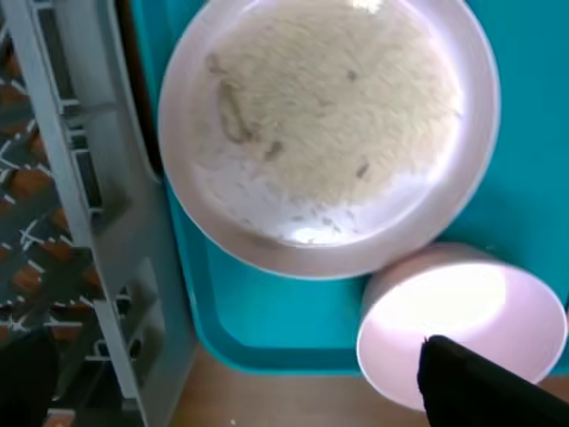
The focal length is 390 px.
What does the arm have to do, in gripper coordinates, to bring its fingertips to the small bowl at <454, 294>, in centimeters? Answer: The gripper should go 14.6 centimetres to the right, 9.2 centimetres down and 14.0 centimetres forward.
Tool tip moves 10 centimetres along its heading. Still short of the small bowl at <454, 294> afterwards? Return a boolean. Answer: true
